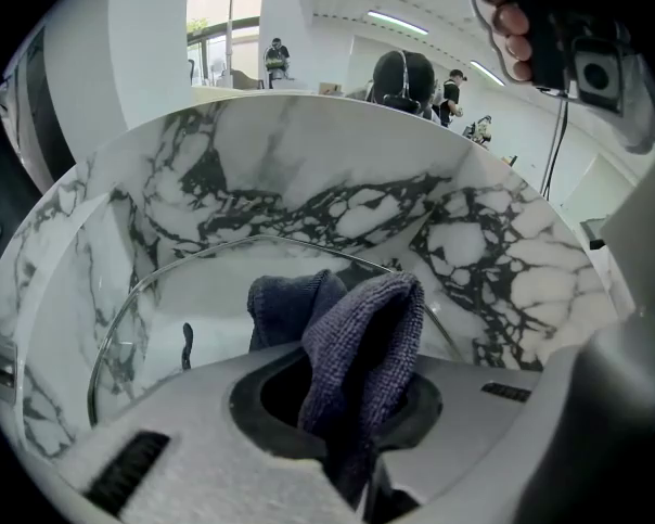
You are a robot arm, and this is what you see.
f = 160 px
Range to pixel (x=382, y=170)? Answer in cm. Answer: 11.3 cm
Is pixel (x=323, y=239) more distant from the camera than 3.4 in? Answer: yes
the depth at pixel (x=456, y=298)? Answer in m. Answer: 0.116 m
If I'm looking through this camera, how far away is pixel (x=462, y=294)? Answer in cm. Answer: 11.0 cm
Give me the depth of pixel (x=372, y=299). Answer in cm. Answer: 7.0 cm
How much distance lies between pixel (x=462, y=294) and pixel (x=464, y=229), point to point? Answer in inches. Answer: 2.1 in
